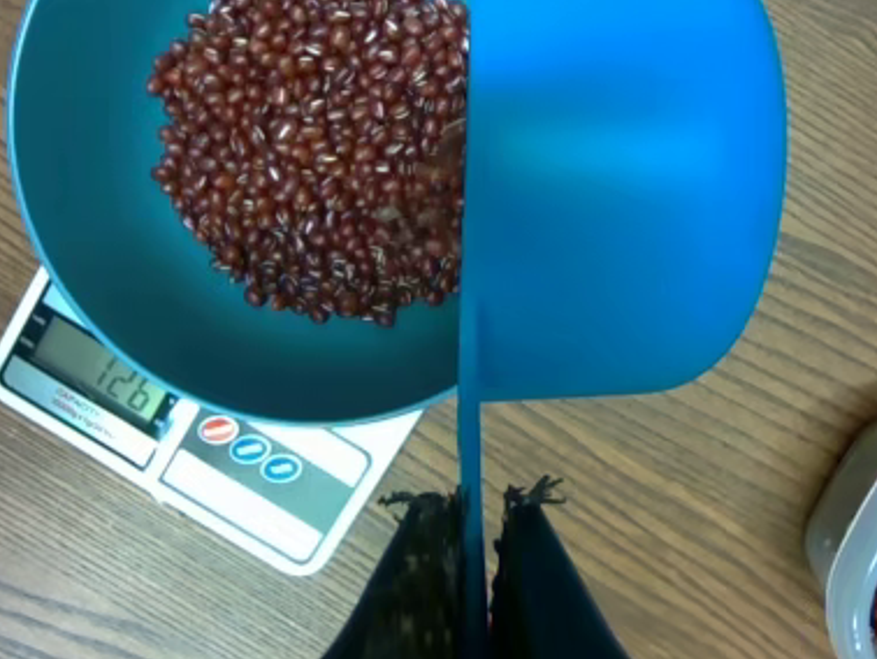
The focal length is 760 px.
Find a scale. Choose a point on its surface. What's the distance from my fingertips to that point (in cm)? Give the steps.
Where the fingertips would meet: pixel (495, 537), depth ≈ 9.5 cm
Scale: pixel (274, 483), depth ≈ 29.1 cm
Forward = object depth - fingertip depth = 29.1 - 9.5 = 19.6 cm
Right of the fingertips ≈ -8.6 cm
Down from the fingertips ≈ 5.2 cm
Total distance = √(forward² + right² + down²) = √(19.6² + (-8.6)² + 5.2²) = 22.0 cm
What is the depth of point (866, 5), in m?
0.313
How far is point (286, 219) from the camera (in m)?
0.256
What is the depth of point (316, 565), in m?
0.297
